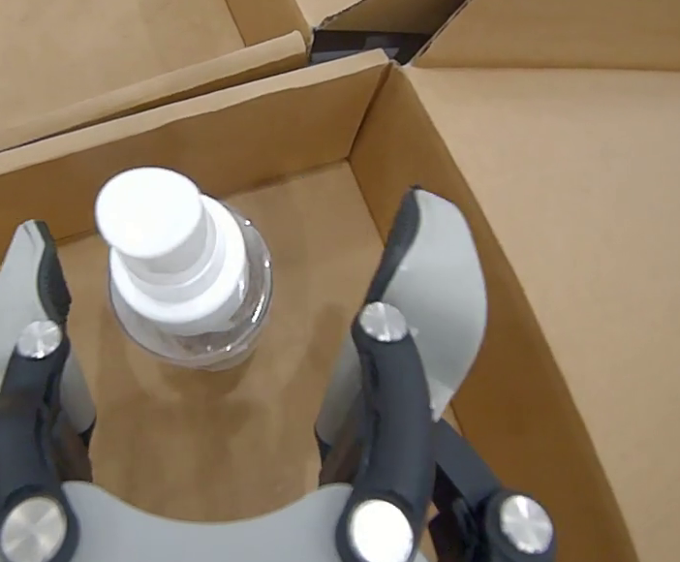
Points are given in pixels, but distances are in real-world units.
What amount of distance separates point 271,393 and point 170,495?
0.179 feet

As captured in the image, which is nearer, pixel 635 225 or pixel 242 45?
pixel 635 225

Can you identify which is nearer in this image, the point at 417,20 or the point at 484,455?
the point at 417,20

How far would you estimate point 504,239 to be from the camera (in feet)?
0.486

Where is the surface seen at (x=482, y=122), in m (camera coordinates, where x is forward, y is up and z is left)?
(0.163, 0.053, -0.048)

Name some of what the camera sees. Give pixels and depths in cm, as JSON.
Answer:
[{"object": "spray bottle", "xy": [191, 305], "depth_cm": 8.1}]

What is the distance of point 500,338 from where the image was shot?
0.526 ft

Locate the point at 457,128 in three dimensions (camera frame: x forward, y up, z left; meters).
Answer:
(0.157, 0.050, -0.038)

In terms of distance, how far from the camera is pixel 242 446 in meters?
0.187

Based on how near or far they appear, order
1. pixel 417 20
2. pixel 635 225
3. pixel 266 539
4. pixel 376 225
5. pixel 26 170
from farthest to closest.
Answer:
pixel 376 225 > pixel 635 225 > pixel 417 20 > pixel 26 170 > pixel 266 539

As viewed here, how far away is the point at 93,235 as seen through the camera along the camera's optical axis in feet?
0.627

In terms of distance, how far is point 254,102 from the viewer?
5.79 inches

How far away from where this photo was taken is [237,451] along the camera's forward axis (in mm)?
186

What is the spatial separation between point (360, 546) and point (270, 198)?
0.166 m

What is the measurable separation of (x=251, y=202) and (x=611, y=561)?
16.8 centimetres

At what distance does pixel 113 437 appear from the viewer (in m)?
0.178

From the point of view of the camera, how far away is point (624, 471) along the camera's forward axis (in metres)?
0.142

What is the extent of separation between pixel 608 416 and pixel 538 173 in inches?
2.96
